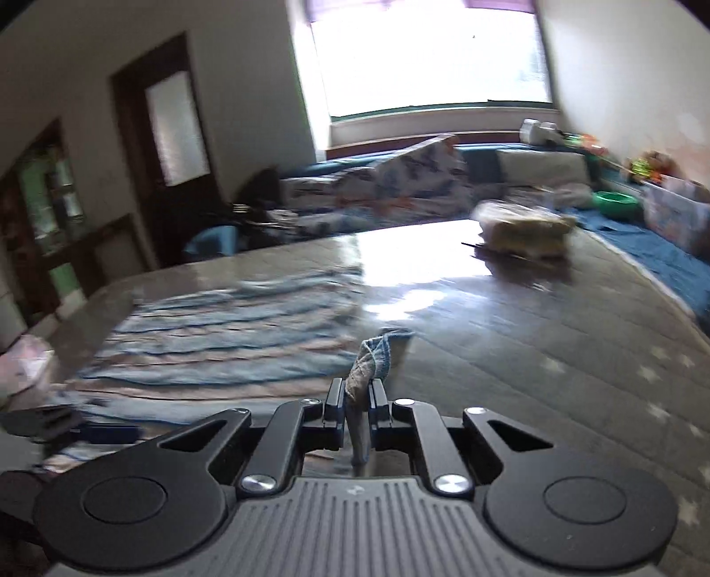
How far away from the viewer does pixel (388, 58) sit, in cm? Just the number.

219.7

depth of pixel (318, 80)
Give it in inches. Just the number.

87.6

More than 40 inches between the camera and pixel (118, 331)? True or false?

false

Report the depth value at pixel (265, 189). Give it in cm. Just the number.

193.0

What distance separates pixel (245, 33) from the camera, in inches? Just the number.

61.1

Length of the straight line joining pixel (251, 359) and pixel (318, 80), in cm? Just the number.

269.2

